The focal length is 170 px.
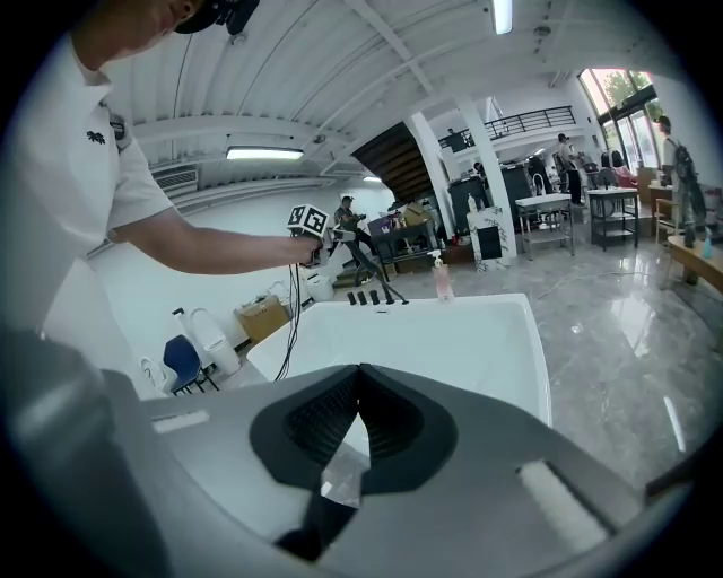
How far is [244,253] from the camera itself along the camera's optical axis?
31.4 centimetres

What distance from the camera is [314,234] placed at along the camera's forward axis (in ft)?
1.297

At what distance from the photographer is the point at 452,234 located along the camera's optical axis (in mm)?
2702

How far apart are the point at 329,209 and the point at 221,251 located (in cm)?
443.0

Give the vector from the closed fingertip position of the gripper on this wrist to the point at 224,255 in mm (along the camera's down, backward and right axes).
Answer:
(-107, -180, -269)

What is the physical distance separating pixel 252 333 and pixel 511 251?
13.098ft

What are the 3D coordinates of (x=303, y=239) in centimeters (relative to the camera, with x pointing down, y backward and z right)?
(-10.5, -40.3, -14.4)

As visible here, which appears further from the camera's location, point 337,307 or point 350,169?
point 350,169

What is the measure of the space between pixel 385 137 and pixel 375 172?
0.959 m

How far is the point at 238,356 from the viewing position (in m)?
2.273

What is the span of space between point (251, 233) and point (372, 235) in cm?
238.8

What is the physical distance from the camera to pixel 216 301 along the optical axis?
2.307 m

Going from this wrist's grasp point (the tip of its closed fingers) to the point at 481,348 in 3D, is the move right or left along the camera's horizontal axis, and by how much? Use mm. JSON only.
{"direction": "right", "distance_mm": 574}

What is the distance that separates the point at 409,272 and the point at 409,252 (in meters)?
0.409

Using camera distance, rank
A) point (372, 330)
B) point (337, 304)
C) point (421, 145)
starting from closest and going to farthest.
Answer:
1. point (372, 330)
2. point (337, 304)
3. point (421, 145)

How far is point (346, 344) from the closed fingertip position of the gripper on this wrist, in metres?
1.229

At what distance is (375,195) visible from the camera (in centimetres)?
585.8

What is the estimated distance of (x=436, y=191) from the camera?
8.449 feet

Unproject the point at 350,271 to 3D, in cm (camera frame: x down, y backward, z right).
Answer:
(-26.8, -416.3, -26.8)

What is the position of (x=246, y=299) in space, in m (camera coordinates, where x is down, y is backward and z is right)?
(0.309, -2.697, -2.042)

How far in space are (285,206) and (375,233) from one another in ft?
6.758

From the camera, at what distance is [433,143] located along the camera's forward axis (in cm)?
302.5

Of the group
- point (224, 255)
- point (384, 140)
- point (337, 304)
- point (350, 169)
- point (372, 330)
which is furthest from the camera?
point (350, 169)

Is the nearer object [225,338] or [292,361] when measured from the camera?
[292,361]

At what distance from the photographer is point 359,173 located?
4.298m

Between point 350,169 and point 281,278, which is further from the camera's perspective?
point 350,169

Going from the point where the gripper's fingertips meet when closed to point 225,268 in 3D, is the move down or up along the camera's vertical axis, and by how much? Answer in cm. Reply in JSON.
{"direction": "up", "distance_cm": 8.3}
